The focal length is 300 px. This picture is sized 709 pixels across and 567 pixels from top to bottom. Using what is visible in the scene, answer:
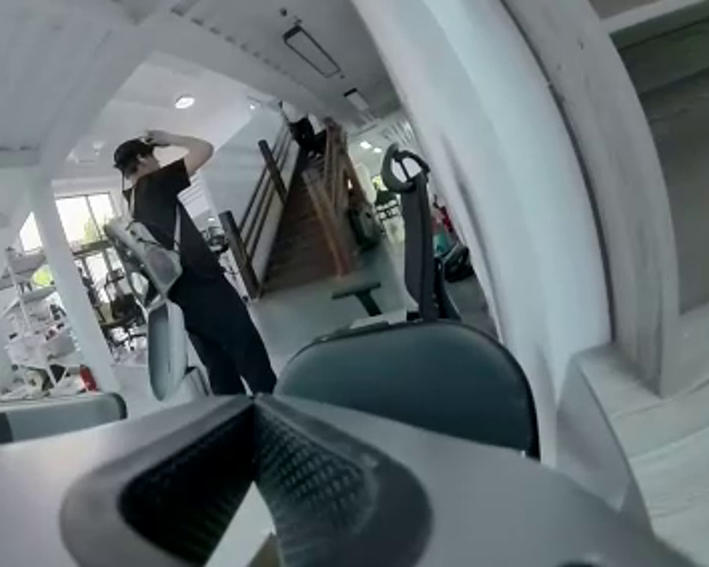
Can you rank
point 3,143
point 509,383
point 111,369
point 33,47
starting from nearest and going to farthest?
point 509,383 < point 33,47 < point 3,143 < point 111,369

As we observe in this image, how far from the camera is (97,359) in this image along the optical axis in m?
2.37

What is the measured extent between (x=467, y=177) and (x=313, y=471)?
840 millimetres

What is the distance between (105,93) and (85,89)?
23.8 centimetres

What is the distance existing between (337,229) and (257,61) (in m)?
2.01

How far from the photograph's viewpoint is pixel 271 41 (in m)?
2.31

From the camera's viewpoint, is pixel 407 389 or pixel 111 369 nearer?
pixel 407 389

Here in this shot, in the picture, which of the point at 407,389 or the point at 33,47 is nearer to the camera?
the point at 407,389

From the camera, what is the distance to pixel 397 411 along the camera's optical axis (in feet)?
1.54

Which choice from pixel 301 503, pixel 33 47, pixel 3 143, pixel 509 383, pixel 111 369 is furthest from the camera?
pixel 111 369

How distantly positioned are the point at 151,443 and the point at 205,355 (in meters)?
1.45

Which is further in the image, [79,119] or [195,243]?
[79,119]

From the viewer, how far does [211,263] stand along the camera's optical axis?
123.4 cm

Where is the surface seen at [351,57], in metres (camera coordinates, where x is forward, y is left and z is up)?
(3.155, -0.125, 2.700)

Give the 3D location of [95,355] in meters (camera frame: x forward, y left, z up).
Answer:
(2.359, 2.598, -0.854)

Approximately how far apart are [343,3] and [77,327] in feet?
13.83

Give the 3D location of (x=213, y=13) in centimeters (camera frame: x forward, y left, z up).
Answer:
(160.6, 93.1, 208.8)

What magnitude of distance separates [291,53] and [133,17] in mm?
1821

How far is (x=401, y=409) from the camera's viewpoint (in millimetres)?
468

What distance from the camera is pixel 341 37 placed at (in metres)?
2.70

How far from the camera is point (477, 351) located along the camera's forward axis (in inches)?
17.15

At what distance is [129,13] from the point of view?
1131mm

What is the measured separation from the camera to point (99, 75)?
140.9cm
